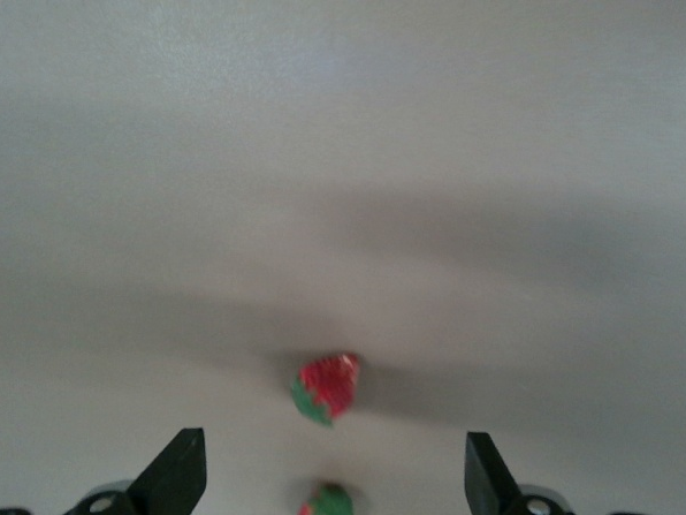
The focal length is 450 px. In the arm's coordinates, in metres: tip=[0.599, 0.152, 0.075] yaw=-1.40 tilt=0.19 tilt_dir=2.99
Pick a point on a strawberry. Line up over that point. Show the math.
Strawberry: pixel (324, 388)
Where the gripper would land: (356, 346)
Error right in the picture: about -0.016 m
Error up in the picture: about -0.014 m
Picture right, in the arm's axes = (cos(yaw), sin(yaw)) = (cos(-1.40), sin(-1.40)) = (0.170, -0.985)
Picture up, in the arm's axes = (-sin(yaw), cos(yaw)) = (0.985, 0.170)
Move = error right * picture right + error up * picture up = -0.016 * (0.170, -0.985) + (-0.014) * (0.985, 0.170) = (-0.017, 0.013) m
New position = tip + move = (0.599, 0.152) + (-0.017, 0.013) = (0.582, 0.165) m
Distance to move = sqrt((-0.017)^2 + 0.013^2) = 0.021 m
Lined up to begin with (within 0.02 m)? 0.021 >= 0.02, so no
